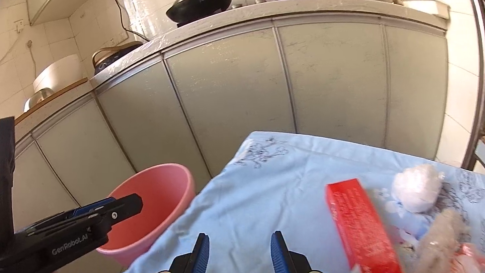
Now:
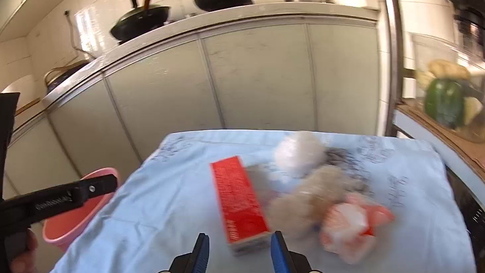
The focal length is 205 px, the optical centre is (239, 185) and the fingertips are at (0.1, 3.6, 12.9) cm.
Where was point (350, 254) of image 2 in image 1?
out of view
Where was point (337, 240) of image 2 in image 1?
out of view
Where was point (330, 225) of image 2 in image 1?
out of view
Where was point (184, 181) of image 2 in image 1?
[287, 199]
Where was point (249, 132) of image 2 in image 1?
[354, 146]
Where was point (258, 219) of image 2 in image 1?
[395, 267]
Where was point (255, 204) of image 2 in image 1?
[389, 248]
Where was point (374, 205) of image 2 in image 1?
[481, 256]
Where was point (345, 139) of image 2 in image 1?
[447, 171]
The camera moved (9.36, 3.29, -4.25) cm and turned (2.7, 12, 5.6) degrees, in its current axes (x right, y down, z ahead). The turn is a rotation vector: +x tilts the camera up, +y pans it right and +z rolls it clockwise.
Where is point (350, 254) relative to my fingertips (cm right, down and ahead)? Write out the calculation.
In image 1: out of view, so can't triangulate
Estimated depth ≈ 13.9 cm
Right of the camera ≈ 8.8 cm
Down from the camera ≈ 5.5 cm
From the fingertips = (right, down, depth) − fingertips = (8.8, 5.5, 13.9) − (0.1, 3.6, 12.9) = (8.7, 1.9, 1.0) cm
Would the fingertips close on that exact spot? no
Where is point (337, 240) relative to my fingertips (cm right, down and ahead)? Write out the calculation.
In image 1: out of view, so can't triangulate
Estimated depth ≈ 14.2 cm
Right of the camera ≈ 7.6 cm
Down from the camera ≈ 4.3 cm
From the fingertips = (right, down, depth) − fingertips = (7.6, 4.3, 14.2) − (0.1, 3.6, 12.9) = (7.5, 0.7, 1.3) cm
Would the fingertips close on that exact spot? no
